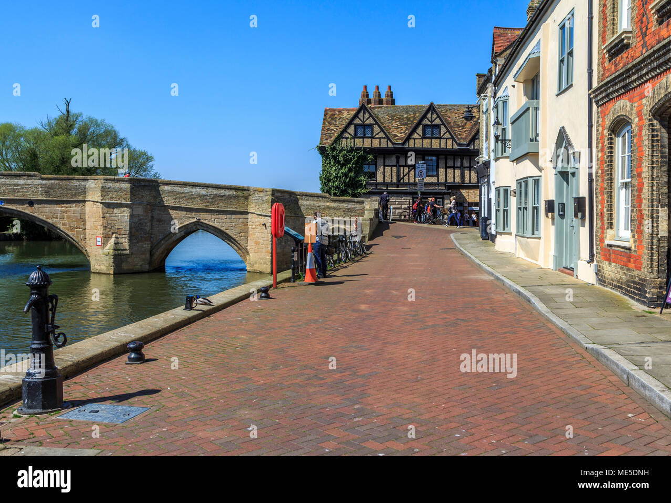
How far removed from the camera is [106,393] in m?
5.91

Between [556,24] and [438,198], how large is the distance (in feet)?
107

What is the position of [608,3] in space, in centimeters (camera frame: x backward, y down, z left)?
(-1114, -466, -514)

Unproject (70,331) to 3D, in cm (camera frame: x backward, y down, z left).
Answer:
(-1527, 208, 685)

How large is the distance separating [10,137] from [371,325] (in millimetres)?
55092

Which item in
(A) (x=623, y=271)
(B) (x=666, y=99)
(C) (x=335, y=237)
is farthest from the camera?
(C) (x=335, y=237)

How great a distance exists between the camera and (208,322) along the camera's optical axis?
9.98m

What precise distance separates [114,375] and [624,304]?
8.01 metres

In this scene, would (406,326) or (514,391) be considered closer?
(514,391)

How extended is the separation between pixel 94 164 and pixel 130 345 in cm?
5126

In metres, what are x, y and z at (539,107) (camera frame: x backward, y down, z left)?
(-16.91, -4.13, -5.83)

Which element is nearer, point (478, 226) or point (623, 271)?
point (623, 271)

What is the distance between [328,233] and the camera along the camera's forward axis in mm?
18921

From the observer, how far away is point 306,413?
5.25 metres

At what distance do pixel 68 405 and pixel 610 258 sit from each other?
32.1 feet

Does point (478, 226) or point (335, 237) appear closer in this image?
point (335, 237)

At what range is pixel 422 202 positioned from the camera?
1849 inches

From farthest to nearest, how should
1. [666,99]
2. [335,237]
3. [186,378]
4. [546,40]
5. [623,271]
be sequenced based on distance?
1. [335,237]
2. [546,40]
3. [623,271]
4. [666,99]
5. [186,378]

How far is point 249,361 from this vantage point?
7.23 m

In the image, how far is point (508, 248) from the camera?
21901 millimetres

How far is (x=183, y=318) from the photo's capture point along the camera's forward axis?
967cm

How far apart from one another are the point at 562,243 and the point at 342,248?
29.8ft

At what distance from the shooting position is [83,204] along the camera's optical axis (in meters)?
32.3
